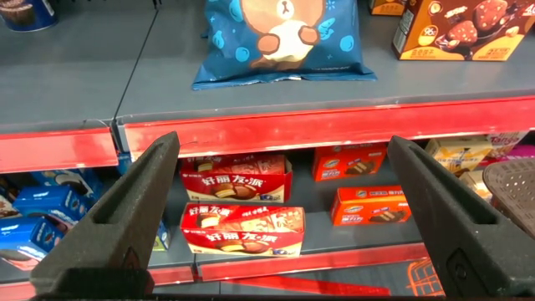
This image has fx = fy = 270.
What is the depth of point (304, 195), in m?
0.65
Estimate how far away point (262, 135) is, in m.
0.27
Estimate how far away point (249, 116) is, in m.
0.27
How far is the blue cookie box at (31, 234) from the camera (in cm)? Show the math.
Actual size ~ 7.0 cm
Edge pixels: (31, 217), (31, 257)
Apparent size = 257 - 217 = 40 px
Depth = focal length * actual size / apparent size = 270 * 7.0 / 40 = 47.2 cm
